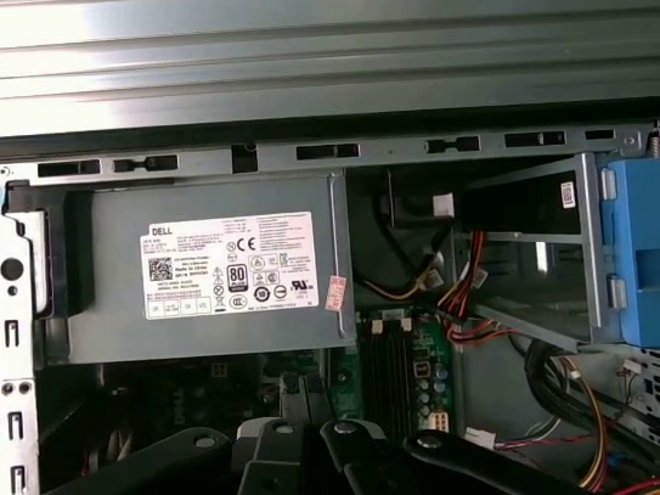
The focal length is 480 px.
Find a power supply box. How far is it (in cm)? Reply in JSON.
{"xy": [212, 264], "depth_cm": 21.5}
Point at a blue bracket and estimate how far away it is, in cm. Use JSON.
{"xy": [630, 252], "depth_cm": 20.6}
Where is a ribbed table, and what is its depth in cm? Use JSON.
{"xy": [247, 20], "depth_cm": 38.2}
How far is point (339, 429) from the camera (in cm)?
11.1
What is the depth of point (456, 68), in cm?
38.3
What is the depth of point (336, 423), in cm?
11.6
